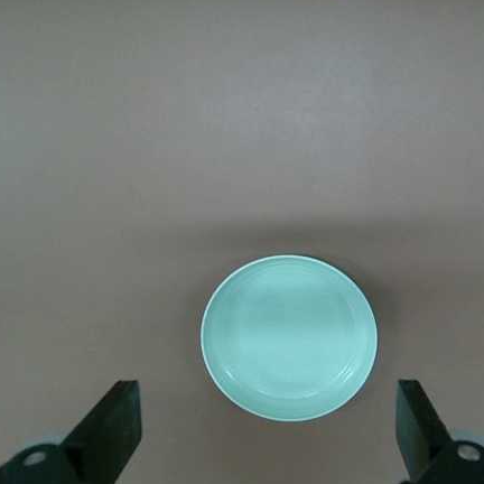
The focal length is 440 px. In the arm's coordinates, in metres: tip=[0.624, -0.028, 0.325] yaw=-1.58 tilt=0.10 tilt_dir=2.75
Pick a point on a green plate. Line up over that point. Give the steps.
Green plate: at (289, 338)
Where the gripper would land: (298, 228)
Error right in the image ≈ -0.013 m
Error up in the image ≈ -0.130 m
Image right, in the arm's axes = (cos(yaw), sin(yaw)) = (cos(-1.58), sin(-1.58)) = (-0.009, -1.000)
Image up, in the arm's axes = (-sin(yaw), cos(yaw)) = (1.000, -0.009)
Move = error right * image right + error up * image up = -0.013 * (-0.009, -1.000) + (-0.130) * (1.000, -0.009) = (-0.130, 0.014) m
Goal = tip + move = (0.624, -0.028) + (-0.130, 0.014) = (0.494, -0.014) m
Length of the move = sqrt((-0.130)^2 + 0.014^2) = 0.131 m
Already lined up (within 0.02 m)? 0.131 >= 0.02, so no
